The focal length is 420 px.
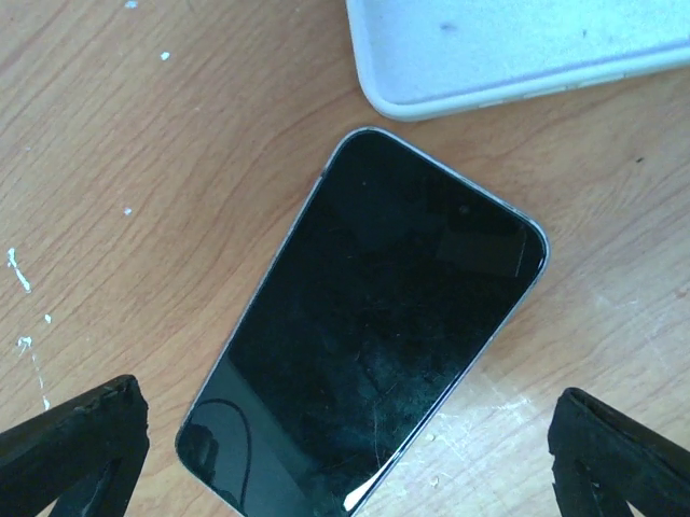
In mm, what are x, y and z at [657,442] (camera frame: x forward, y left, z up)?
(69, -51, -31)

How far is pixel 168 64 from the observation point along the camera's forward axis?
15.2 centimetres

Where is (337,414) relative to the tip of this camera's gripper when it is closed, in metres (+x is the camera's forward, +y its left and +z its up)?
(0.046, 0.004, -0.021)

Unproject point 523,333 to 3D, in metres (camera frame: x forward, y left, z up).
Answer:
(0.132, -0.056, -0.024)

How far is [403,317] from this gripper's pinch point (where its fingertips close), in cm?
4.2

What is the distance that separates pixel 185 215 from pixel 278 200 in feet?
0.124

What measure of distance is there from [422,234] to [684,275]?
75mm

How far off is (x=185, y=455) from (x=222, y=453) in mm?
16

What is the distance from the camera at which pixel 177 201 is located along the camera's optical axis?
0.516 feet

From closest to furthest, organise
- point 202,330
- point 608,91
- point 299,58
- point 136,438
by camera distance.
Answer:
point 136,438 → point 608,91 → point 299,58 → point 202,330

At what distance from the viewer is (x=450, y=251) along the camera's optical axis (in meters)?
0.125

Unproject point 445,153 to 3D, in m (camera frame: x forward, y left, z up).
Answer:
(0.131, -0.032, 0.032)

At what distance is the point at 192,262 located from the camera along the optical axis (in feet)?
0.521

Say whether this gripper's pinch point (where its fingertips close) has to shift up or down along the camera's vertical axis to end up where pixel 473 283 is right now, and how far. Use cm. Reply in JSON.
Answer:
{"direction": "up", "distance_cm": 2.5}

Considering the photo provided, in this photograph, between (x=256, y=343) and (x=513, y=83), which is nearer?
(x=513, y=83)

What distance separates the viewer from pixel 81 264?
0.565 feet

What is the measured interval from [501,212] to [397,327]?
4.7 centimetres

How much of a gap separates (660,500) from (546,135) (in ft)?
0.313

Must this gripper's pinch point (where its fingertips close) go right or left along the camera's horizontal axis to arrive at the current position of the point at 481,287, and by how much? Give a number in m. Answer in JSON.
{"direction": "right", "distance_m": 0.039}

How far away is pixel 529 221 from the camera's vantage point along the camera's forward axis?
0.118 m

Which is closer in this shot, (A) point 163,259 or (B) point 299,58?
(B) point 299,58

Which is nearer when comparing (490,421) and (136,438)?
(136,438)

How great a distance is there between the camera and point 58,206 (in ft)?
0.562

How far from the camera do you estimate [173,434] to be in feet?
0.560

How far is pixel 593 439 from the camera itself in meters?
0.079

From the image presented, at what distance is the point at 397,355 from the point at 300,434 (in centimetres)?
4.7

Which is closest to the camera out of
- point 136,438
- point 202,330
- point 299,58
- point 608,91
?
point 136,438
